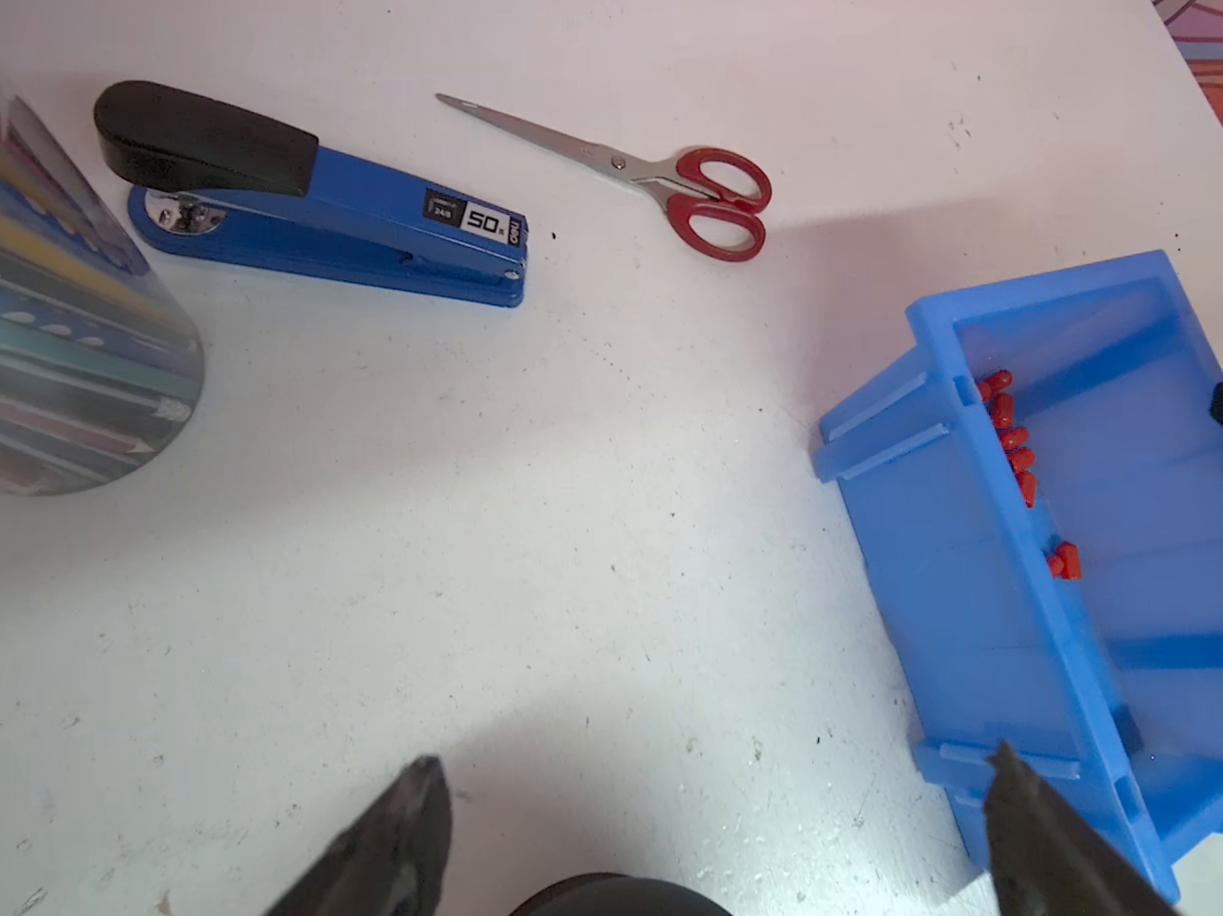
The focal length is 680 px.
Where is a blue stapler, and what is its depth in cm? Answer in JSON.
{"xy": [240, 195], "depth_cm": 25.1}
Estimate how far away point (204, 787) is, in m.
0.23
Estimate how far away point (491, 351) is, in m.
0.31
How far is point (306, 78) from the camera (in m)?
0.32
